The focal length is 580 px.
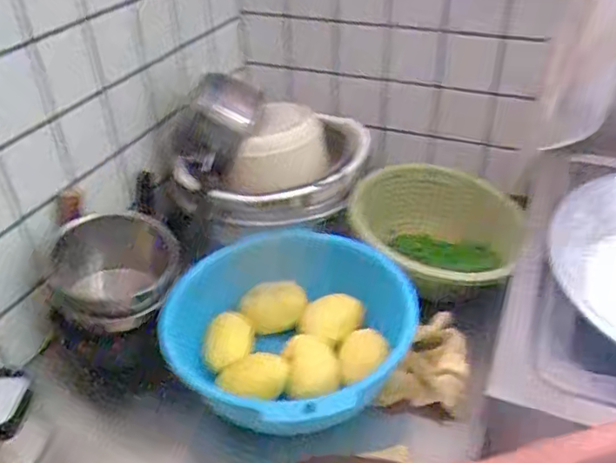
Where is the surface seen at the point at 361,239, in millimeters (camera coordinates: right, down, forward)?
(78, 12, 852)

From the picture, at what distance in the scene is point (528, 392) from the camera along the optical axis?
1.950 ft

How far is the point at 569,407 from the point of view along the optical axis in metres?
0.585

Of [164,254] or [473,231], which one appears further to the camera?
[473,231]

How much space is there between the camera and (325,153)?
930mm

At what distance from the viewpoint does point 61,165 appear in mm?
819

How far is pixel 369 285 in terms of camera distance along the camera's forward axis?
0.828 metres

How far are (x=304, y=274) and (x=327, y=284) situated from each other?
3.7 centimetres

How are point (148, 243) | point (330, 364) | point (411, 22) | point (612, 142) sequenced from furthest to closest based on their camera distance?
point (411, 22)
point (612, 142)
point (148, 243)
point (330, 364)

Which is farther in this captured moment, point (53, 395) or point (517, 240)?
point (517, 240)

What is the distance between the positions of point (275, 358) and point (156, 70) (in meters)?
0.512

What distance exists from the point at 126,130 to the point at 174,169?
3.91 inches

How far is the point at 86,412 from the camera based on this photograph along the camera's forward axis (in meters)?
0.794

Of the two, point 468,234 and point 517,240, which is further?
point 468,234

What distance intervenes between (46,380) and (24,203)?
0.237 meters

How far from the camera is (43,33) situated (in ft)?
2.388

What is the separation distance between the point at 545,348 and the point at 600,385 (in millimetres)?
65

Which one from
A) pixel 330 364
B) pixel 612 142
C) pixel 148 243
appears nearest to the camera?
pixel 330 364

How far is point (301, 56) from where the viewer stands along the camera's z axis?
3.953 ft

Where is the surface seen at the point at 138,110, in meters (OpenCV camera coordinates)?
(-0.271, -0.194, 0.930)

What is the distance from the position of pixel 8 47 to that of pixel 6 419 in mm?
431

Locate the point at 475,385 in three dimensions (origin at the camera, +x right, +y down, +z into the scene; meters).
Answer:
(0.213, 0.196, 0.739)

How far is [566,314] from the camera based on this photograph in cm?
68.9
